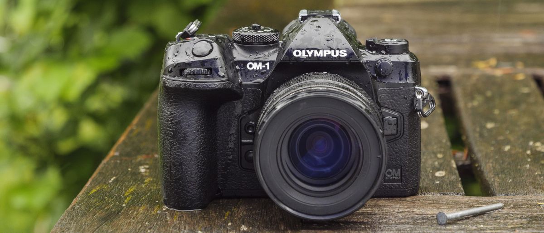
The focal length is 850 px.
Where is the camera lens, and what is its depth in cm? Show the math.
Pixel: (320, 147)
Endpoints: (316, 73), (322, 219)
Size in pixels = sqrt((322 - 316)^2 + (219 - 73)^2) = 146 px
Physical size ≈ 6.7 cm
Distance from the camera = focal length * physical size / size in pixels = 850 * 6.7 / 146 = 39.0 cm
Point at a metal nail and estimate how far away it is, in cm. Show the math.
Pixel: (466, 213)
Endpoints: (436, 219), (503, 205)
Size in pixels = sqrt((503 - 436)^2 + (219 - 205)^2) = 68 px
Physical size ≈ 3.3 cm
Distance from the camera = focal length * physical size / size in pixels = 850 * 3.3 / 68 = 41.2 cm
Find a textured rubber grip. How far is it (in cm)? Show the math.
Pixel: (187, 148)
Endpoints: (184, 89), (191, 209)
Size in pixels = sqrt((191 - 184)^2 + (209 - 89)^2) = 120 px
Physical size ≈ 5.9 cm
Distance from the camera = focal length * physical size / size in pixels = 850 * 5.9 / 120 = 41.8 cm
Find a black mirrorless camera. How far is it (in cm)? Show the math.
Pixel: (291, 116)
Endpoints: (158, 116), (430, 112)
Size in pixels = sqrt((430 - 158)^2 + (116 - 112)^2) = 272 px
Physical size ≈ 13.2 cm
Distance from the camera = focal length * physical size / size in pixels = 850 * 13.2 / 272 = 41.2 cm
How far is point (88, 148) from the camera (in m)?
0.622
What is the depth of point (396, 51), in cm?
42.4
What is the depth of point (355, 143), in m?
0.400
